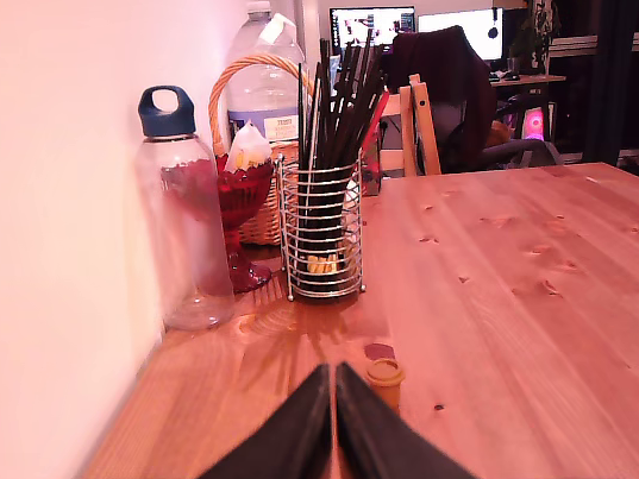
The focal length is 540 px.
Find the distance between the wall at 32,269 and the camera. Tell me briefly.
The depth is 0.364 metres.
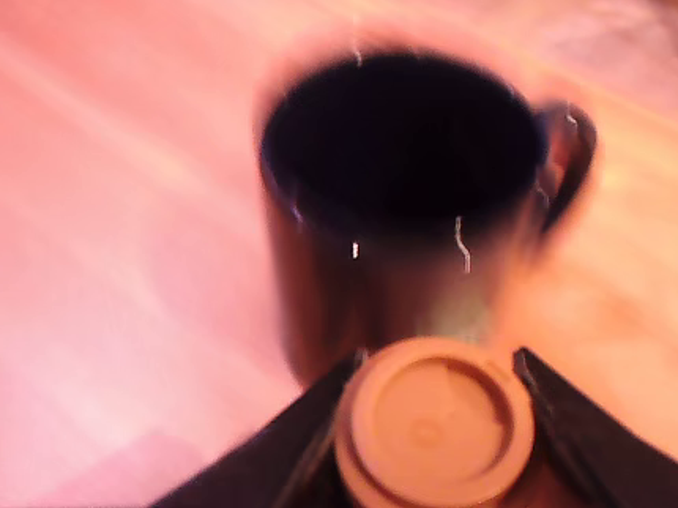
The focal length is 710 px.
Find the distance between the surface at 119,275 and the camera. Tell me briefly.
The depth is 0.296 metres.
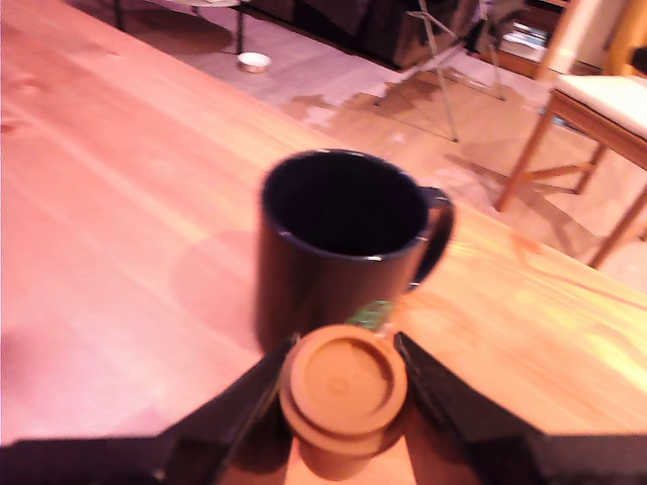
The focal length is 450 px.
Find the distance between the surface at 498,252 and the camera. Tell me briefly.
The depth is 0.342 metres.
